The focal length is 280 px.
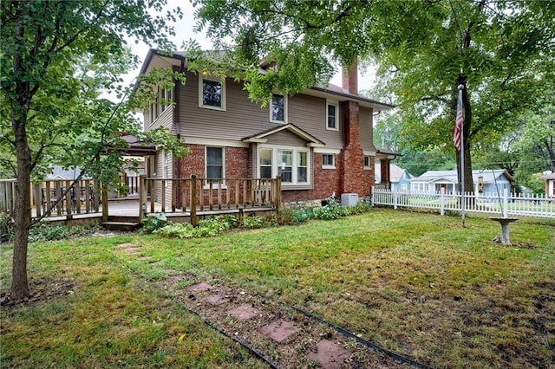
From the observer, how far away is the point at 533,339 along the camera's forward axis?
8.21ft

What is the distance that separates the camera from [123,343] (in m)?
2.37

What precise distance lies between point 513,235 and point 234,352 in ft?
26.9

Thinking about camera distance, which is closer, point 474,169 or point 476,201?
point 476,201

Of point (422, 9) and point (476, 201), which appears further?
point (476, 201)

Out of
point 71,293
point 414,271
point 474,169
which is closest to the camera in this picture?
point 71,293

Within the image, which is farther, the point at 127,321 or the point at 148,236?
the point at 148,236

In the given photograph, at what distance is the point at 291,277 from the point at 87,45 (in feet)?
12.3

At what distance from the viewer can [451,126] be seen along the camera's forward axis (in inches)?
564

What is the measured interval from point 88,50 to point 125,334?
288cm

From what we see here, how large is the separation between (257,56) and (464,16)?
2873 mm

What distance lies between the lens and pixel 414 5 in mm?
3170

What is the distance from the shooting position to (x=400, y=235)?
7156 mm

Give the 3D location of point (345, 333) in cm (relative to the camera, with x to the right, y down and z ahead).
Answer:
(62, 137, 255)

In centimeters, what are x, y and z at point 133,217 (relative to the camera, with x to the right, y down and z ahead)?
(-392, 91, 754)

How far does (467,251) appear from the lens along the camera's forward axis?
5.60 m

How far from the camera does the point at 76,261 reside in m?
4.62

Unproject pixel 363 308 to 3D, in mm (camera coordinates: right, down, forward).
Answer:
(951, 1372, 3064)

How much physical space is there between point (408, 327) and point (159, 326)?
2.37 meters

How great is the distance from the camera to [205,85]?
32.8 feet

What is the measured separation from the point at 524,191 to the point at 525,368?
41.4 m

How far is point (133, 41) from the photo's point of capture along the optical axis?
3143 mm

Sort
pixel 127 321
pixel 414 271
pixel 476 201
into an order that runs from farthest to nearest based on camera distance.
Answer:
pixel 476 201, pixel 414 271, pixel 127 321
